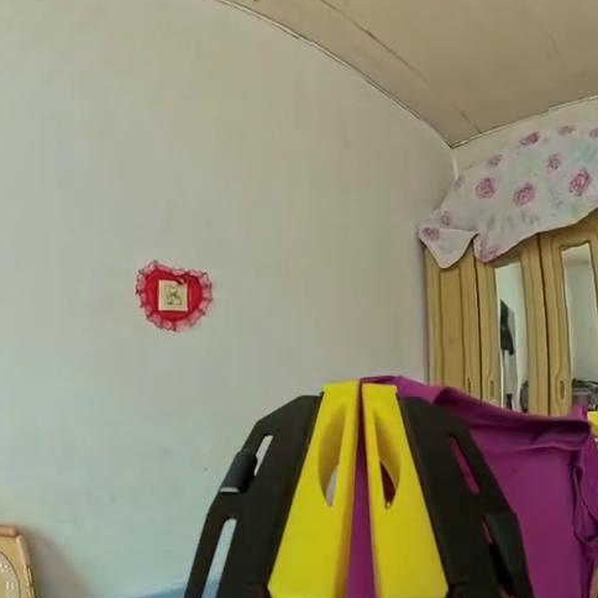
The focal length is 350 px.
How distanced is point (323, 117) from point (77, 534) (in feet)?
7.737

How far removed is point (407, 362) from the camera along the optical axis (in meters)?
2.055

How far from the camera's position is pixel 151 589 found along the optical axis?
987mm

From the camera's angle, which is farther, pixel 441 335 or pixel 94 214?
pixel 441 335

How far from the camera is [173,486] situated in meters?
1.174

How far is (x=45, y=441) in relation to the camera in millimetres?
979

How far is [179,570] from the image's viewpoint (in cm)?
107.3

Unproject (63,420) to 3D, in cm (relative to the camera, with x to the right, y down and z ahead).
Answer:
(-84.5, 35.9, 103.7)

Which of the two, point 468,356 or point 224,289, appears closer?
point 224,289

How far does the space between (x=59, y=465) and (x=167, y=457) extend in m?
0.411

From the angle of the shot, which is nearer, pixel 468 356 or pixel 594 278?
pixel 594 278

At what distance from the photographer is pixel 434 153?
2.689 meters

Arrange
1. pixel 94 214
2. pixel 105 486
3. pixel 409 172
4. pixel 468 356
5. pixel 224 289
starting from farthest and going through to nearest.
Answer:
pixel 409 172 > pixel 468 356 > pixel 224 289 > pixel 94 214 > pixel 105 486

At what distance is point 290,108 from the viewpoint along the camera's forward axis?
1.893 metres

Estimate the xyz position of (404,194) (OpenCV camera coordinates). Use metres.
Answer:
(0.697, -0.748, 2.344)

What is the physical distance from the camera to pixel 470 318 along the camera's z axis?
6.466 ft

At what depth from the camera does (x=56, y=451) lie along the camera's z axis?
0.989m

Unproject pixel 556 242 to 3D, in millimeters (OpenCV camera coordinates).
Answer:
(1364, -396, 1592)

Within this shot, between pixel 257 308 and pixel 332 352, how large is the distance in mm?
458

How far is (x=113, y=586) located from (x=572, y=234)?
106.27 inches

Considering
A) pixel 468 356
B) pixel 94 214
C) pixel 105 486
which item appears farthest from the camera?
pixel 468 356

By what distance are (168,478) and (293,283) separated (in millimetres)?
1024

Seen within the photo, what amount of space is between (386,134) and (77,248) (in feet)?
6.710
